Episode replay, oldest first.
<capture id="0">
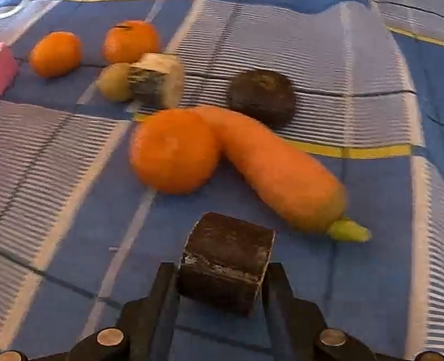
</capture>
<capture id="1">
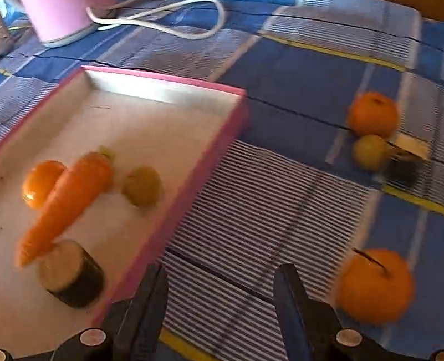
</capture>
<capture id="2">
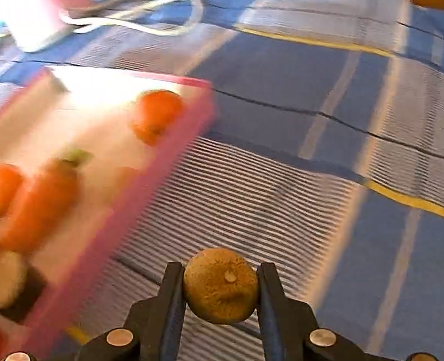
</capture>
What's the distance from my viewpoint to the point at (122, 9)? It's roughly 478mm from the lens.
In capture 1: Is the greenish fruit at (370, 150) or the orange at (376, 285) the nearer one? The orange, it seems.
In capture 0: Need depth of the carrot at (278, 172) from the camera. It's about 147mm away.
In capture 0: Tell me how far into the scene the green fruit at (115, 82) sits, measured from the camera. Estimated at 199mm.
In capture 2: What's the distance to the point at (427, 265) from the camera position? 152mm.
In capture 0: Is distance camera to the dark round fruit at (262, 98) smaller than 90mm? No
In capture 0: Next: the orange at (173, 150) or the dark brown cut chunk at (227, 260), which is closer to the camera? The closer one is the dark brown cut chunk.
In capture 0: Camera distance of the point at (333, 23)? About 246mm from the camera.
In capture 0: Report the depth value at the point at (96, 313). Looks like 134mm.
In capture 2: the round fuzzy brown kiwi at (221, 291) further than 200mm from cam No
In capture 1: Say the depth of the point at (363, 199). Close to 218mm.
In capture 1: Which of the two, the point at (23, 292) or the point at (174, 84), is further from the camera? It would be the point at (174, 84).
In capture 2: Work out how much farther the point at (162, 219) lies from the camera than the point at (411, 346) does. by 71mm
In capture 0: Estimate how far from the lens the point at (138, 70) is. Looks like 187mm.
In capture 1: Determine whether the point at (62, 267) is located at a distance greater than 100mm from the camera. Yes
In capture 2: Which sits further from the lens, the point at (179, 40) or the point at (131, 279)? The point at (179, 40) is further.
